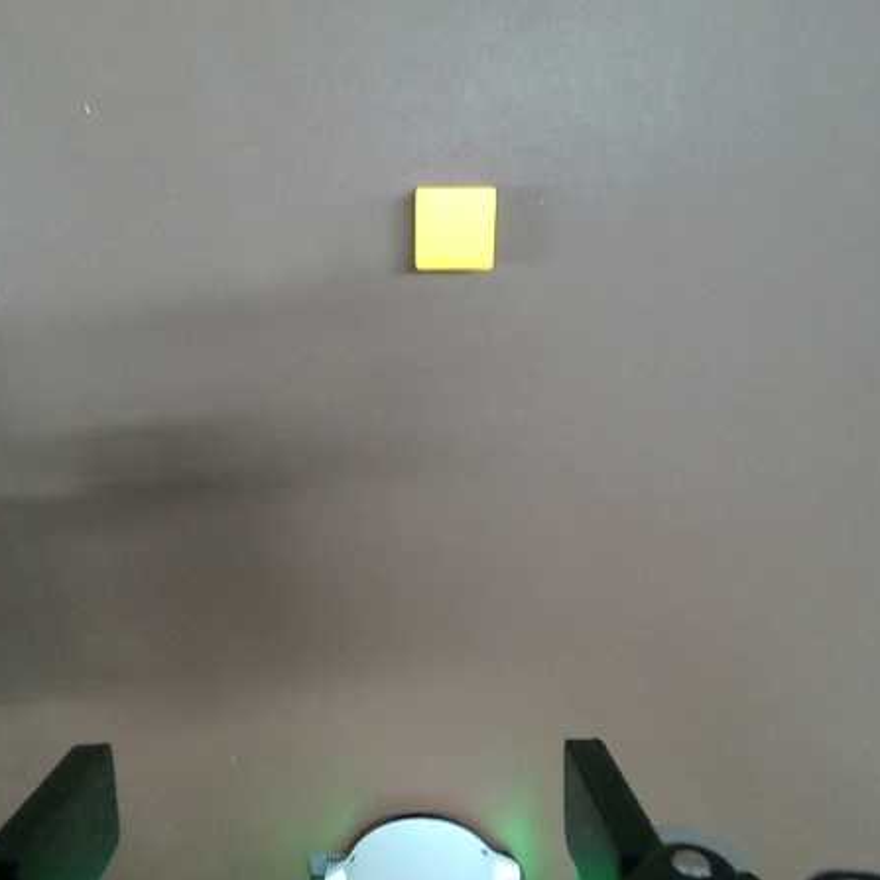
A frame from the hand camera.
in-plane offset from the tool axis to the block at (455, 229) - 5.5 cm to the right, then 17.8 cm up
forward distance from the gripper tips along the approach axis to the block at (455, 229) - 34.4 cm
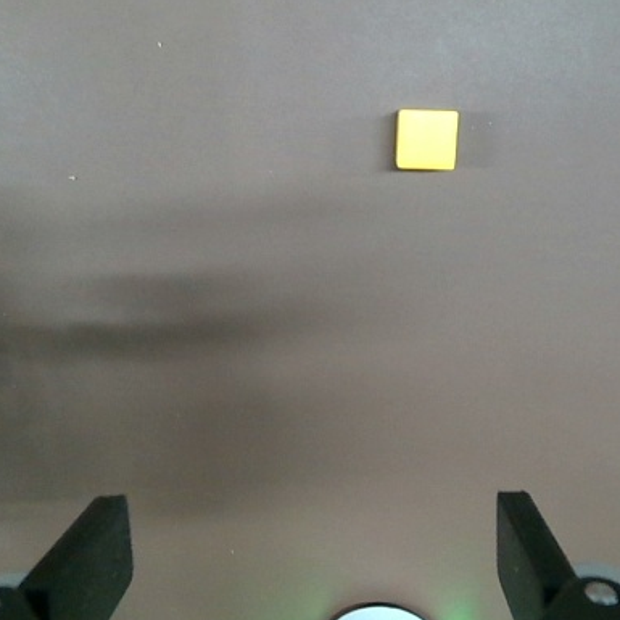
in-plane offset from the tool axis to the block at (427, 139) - 7.7 cm to the right, then 13.4 cm up
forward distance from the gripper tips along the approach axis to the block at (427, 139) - 39.4 cm
